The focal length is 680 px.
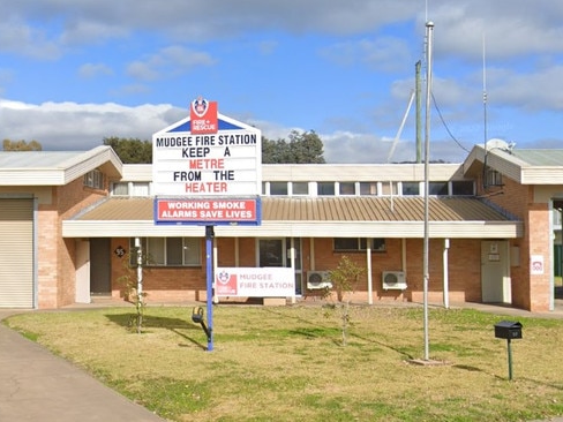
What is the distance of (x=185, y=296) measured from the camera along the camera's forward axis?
23.0 m

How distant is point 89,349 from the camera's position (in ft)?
42.7

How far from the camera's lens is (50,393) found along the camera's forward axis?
940 centimetres

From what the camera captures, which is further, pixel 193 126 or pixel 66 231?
pixel 66 231

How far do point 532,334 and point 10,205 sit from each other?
15.2 metres

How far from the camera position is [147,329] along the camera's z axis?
52.4 feet

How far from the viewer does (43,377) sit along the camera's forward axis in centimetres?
1050

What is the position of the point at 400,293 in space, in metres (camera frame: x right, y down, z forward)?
(4.03, 2.79, 23.10)

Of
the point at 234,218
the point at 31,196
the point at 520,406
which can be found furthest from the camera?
the point at 31,196

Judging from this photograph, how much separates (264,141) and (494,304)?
5145 cm

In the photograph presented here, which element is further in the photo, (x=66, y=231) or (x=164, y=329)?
(x=66, y=231)

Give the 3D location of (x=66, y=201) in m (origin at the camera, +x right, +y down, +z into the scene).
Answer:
(-6.84, -0.31, 21.35)

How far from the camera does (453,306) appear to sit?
21.8m

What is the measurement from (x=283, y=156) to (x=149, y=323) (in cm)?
5411

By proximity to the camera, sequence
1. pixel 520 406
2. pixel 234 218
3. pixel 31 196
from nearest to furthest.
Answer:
pixel 520 406 < pixel 234 218 < pixel 31 196

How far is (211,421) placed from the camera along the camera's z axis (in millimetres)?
8115

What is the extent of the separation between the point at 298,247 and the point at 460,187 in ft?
24.8

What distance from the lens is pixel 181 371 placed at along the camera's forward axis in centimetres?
1113

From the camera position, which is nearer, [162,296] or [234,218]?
[234,218]

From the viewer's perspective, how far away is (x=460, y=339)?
15.2m

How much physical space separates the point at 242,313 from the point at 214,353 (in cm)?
671

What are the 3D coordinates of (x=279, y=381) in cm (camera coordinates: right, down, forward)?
(-3, 262, 1047)

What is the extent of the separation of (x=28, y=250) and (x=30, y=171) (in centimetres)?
259
